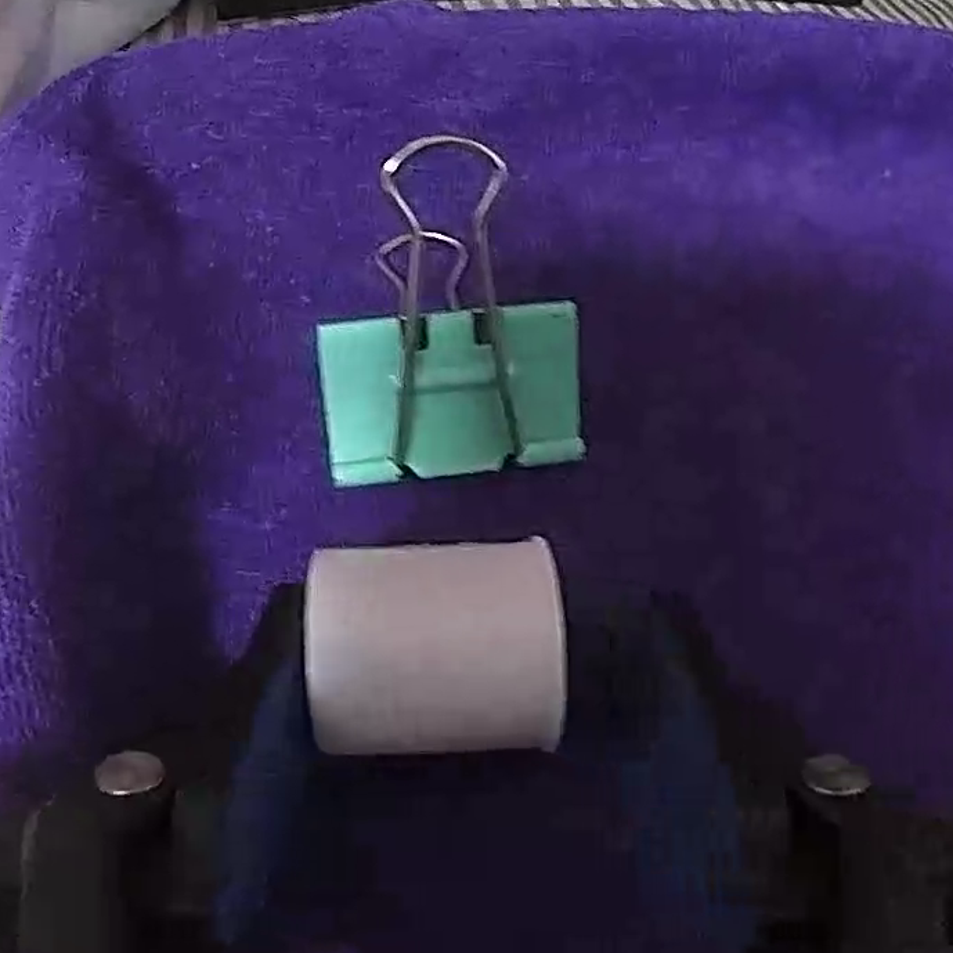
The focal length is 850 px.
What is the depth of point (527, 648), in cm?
9.9
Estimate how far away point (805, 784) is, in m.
0.074
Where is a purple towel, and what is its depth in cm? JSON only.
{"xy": [891, 405], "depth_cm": 15.4}
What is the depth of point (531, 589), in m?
0.102
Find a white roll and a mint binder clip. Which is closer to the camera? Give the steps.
White roll: at (429, 649), depth ~ 9.8 cm
Mint binder clip: at (444, 393), depth ~ 13.3 cm
Depths: 9.8 < 13.3
Closer to the camera: white roll
